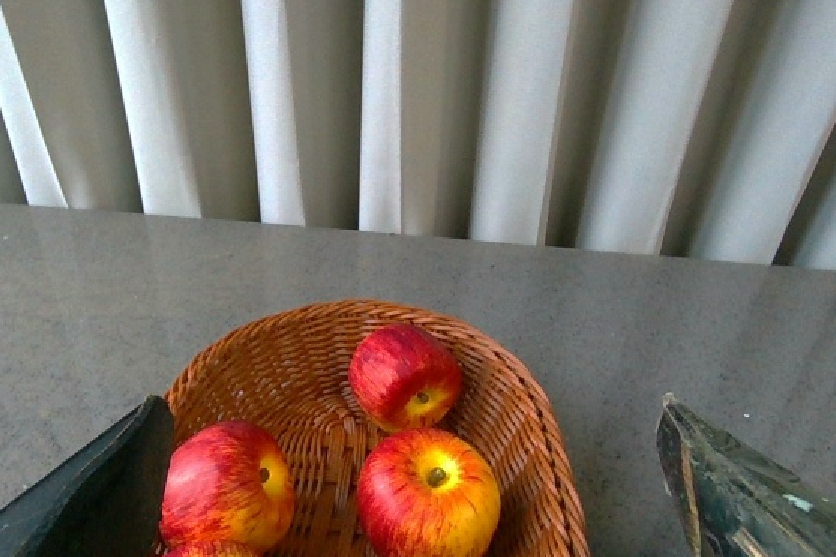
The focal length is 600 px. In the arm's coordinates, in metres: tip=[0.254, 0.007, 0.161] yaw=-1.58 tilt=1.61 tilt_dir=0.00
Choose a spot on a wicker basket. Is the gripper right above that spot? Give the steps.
Wicker basket: pixel (544, 481)
Spot straight below the gripper: below the picture
Error right in the picture ≈ 0.093 m
Error up in the picture ≈ 0.145 m
Picture right, in the arm's axes = (cos(yaw), sin(yaw)) = (cos(-1.58), sin(-1.58)) = (-0.009, -1.000)
Picture up, in the arm's axes = (-sin(yaw), cos(yaw)) = (1.000, -0.009)
Move = error right × picture right + error up × picture up = 0.093 × (-0.009, -1.000) + 0.145 × (1.000, -0.009) = (0.144, -0.094) m
New position = tip + move = (0.254, 0.007) + (0.144, -0.094) = (0.398, -0.087) m
Length of the move = √(0.144² + (-0.094)²) = 0.172 m
Lined up (within 0.02 m)? 0.172 ≥ 0.02, so no
